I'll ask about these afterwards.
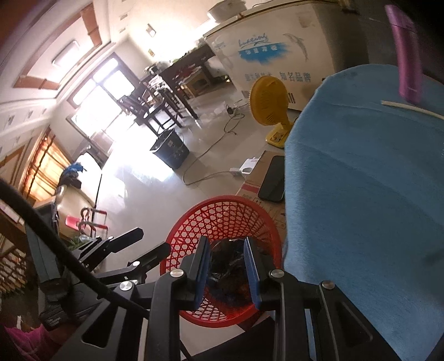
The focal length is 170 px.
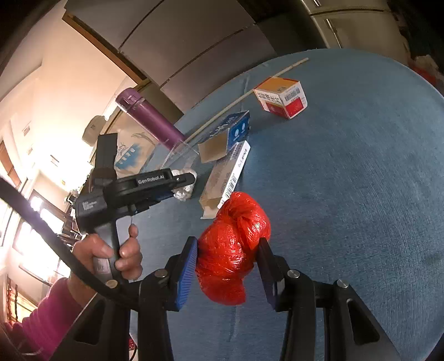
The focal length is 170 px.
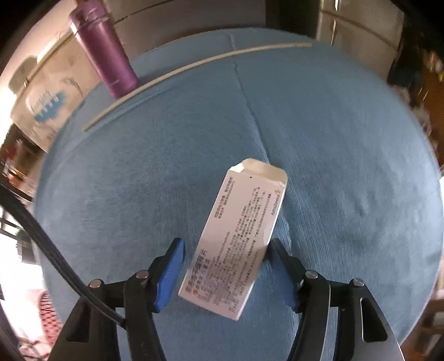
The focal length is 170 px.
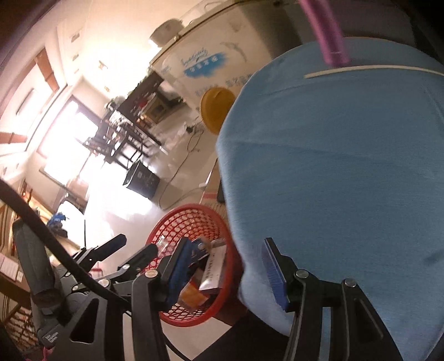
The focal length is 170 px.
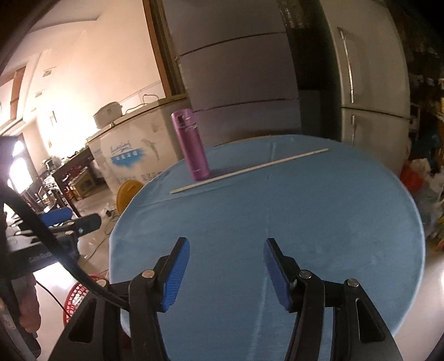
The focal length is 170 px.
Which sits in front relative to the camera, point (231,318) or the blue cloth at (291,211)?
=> Point (231,318)
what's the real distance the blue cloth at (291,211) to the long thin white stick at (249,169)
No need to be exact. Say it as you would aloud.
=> Twenty-one centimetres
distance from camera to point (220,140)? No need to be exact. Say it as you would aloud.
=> Eighty-eight centimetres
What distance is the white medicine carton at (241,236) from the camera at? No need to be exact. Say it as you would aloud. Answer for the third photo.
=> Eleven centimetres
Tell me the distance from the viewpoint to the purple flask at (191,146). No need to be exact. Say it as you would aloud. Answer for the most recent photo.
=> Forty-five centimetres
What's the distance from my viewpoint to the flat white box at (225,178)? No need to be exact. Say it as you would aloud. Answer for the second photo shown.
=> Twenty-one centimetres
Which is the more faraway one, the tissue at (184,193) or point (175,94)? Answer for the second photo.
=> Point (175,94)
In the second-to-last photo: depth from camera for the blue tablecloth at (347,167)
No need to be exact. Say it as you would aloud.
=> Thirteen centimetres
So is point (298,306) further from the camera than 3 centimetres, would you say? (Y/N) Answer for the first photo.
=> Y
